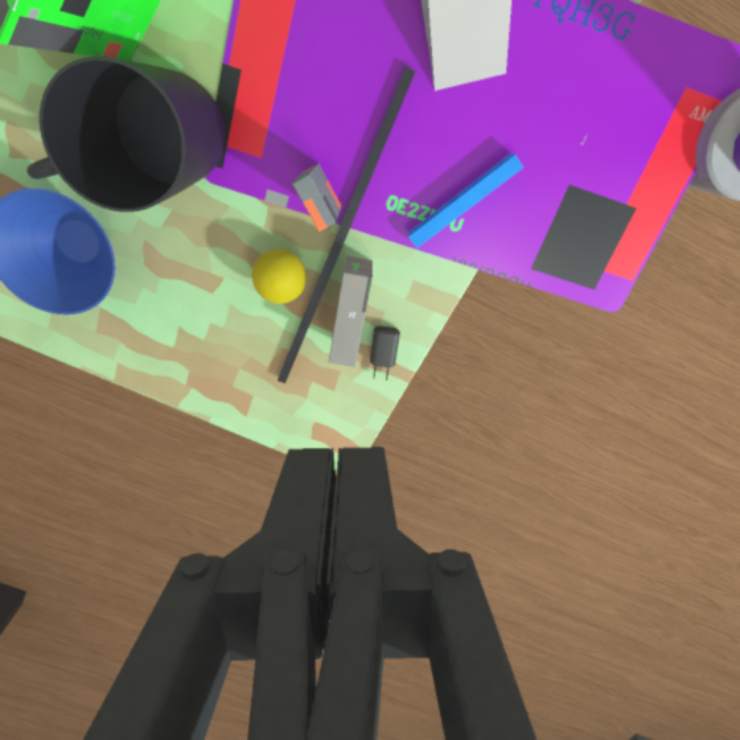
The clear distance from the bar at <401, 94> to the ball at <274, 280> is 12 millimetres.
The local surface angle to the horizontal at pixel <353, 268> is 89 degrees.
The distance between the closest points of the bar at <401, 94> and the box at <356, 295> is 7 millimetres.
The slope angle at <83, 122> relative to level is 89 degrees.
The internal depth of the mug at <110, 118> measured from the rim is 106 millimetres.
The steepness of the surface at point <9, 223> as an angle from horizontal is 56 degrees.
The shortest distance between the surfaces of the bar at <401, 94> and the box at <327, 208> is 6 millimetres.
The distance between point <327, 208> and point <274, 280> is 85 millimetres.
